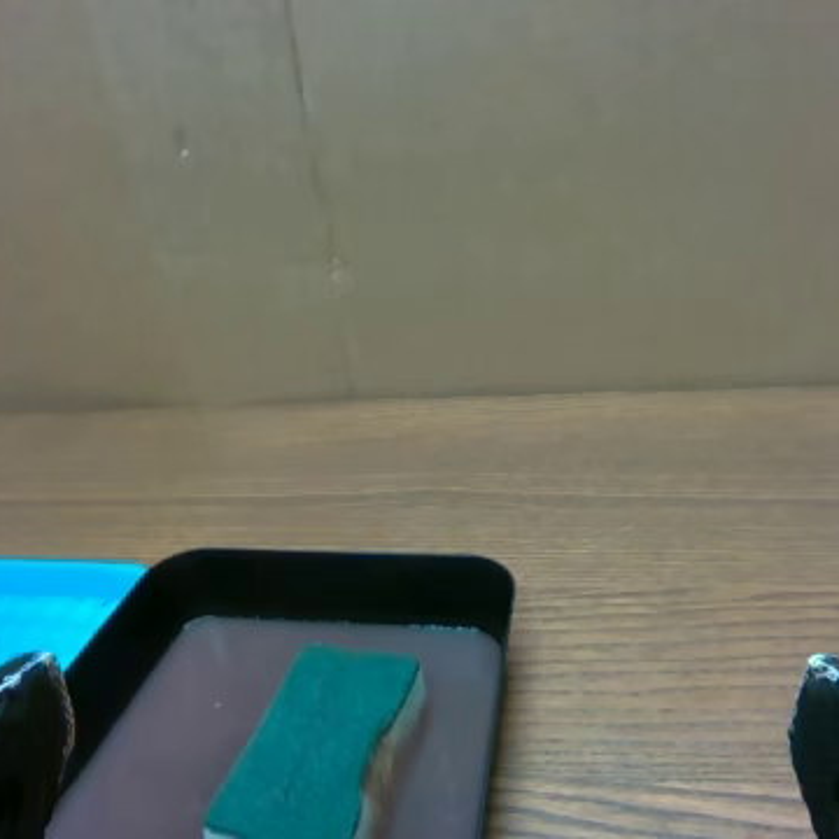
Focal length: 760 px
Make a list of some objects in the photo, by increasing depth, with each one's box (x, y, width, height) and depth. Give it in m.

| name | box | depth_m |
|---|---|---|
| green sponge | [205, 646, 219, 193] | 0.274 |
| black tray | [63, 550, 452, 282] | 0.374 |

